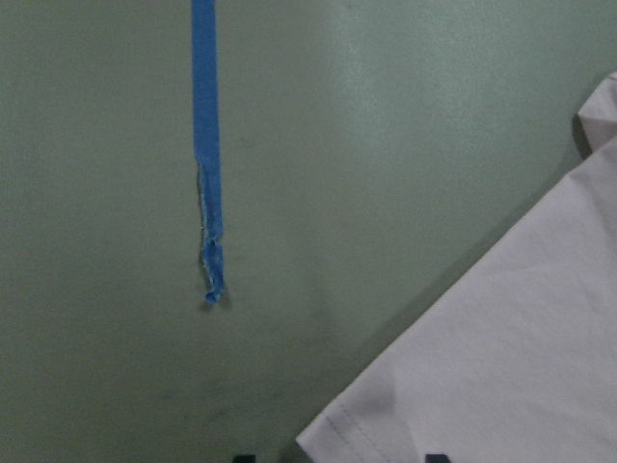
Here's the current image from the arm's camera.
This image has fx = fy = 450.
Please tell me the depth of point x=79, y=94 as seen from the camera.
17.8 centimetres
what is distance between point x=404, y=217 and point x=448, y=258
2.4 centimetres
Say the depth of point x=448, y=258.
18.0 centimetres
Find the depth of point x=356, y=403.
16.4 centimetres
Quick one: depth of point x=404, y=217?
18.1 centimetres
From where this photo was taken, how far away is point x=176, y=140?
17.8 centimetres
